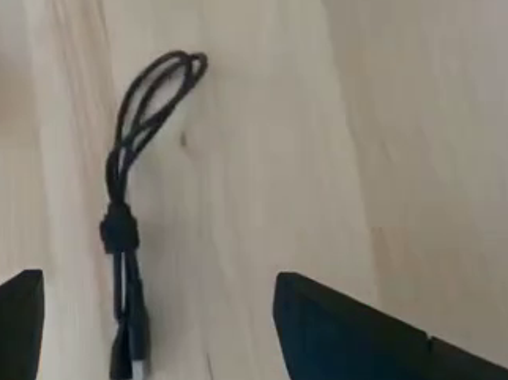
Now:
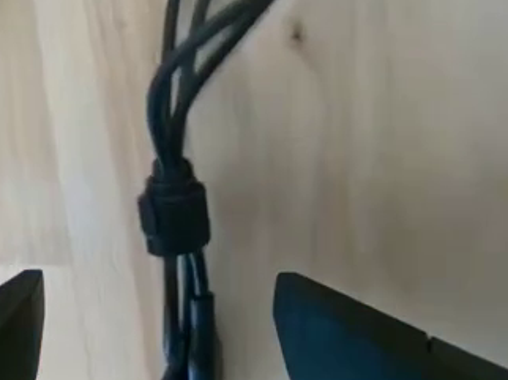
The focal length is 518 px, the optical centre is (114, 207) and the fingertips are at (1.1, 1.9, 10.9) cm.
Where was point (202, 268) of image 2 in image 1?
[136, 266]
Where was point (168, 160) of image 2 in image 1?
[116, 202]
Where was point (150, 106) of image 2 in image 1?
[106, 175]
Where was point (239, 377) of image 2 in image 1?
[161, 344]
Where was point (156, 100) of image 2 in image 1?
[111, 165]
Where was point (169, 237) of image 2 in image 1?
[117, 243]
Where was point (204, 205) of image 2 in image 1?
[135, 232]
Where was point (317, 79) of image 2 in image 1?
[193, 163]
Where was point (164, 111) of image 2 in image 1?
[115, 171]
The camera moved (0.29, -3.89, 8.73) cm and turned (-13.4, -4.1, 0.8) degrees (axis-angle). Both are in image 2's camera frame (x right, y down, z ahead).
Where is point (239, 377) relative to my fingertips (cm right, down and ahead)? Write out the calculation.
Same point in image 1: (161, 344)
Lens distortion: small
With the camera's turn undone = (161, 344) rotated by (13.4, 4.1, -0.8) degrees = (198, 219)
Shift in y = 219 − 377 = -158 px
Pixels from centre = 219 − 207 = 12 px
Depth = (focal length × move down − pixels from centre × move ahead) / shift = (518 × (-3.89) − 12 × 8.73) / (-158) = (-2015.02 − 104.76) / (-158) = -2119.78 / (-158) = 13.4 cm
Right of the camera = (x − centre x) × depth / focal length = (239 − 114) × 13.4 / 518 = 3.2 cm
Down from the camera = (y − centre y) × depth / focal length = (377 − 207) × 13.4 / 518 = 4.4 cm
Offset = (right, down, depth) − fingertips = (3.2, 4.4, 13.4) − (1.1, 1.9, 10.9) = (2.1, 2.5, 2.5) cm
Is that point where the fingertips would close? no
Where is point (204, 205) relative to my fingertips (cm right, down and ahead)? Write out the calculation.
Same point in image 1: (135, 232)
Lens distortion: small
With the camera's turn undone = (135, 232) rotated by (13.4, 4.1, -0.8) degrees = (173, 109)
Shift in y = 109 − 205 = -96 px
Pixels from centre = 109 − 207 = -98 px
Depth = (focal length × move down − pixels from centre × move ahead) / shift = (518 × (-3.89) − (-98) × 8.73) / (-96) = (-2015.02 − (-855.54)) / (-96) = -1159.48 / (-96) = 12.1 cm
Right of the camera = (x − centre x) × depth / focal length = (204 − 114) × 12.1 / 518 = 2.1 cm
Down from the camera = (y − centre y) × depth / focal length = (205 − 207) × 12.1 / 518 = 0.0 cm
Offset = (right, down, depth) − fingertips = (2.1, 0.0, 12.1) − (1.1, 1.9, 10.9) = (1.0, -1.9, 1.2) cm
Is that point where the fingertips would close? no
